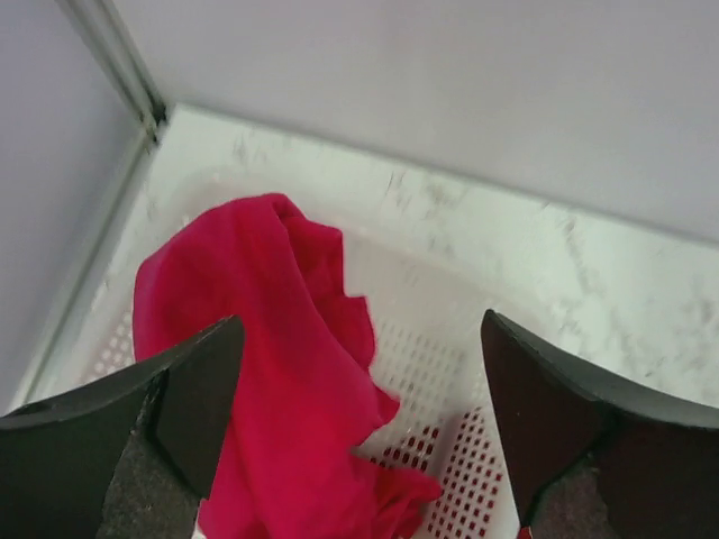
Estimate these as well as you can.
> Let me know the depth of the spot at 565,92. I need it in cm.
37.1 cm
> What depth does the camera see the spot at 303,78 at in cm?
42.9 cm
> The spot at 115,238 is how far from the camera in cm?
47.5 cm
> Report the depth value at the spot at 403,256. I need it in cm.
48.2 cm
